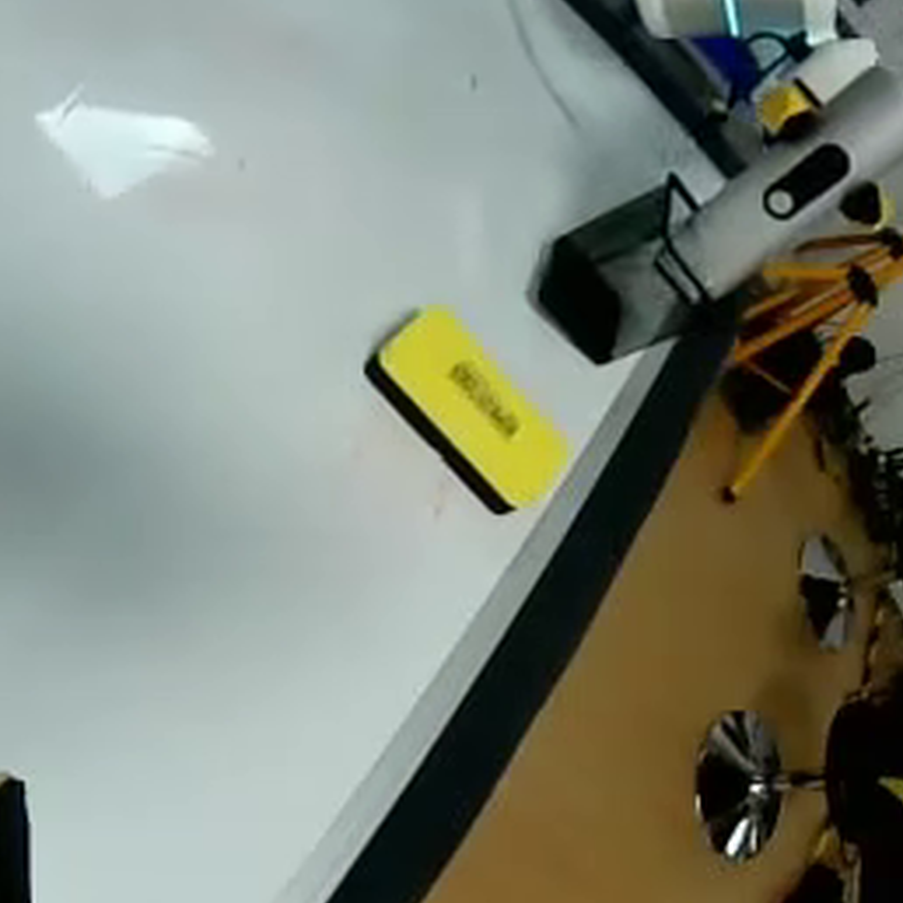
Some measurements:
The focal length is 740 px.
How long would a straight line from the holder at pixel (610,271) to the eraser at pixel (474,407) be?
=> 14.1 cm
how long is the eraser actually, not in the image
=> 11.4 cm
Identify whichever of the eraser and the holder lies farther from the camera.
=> The holder
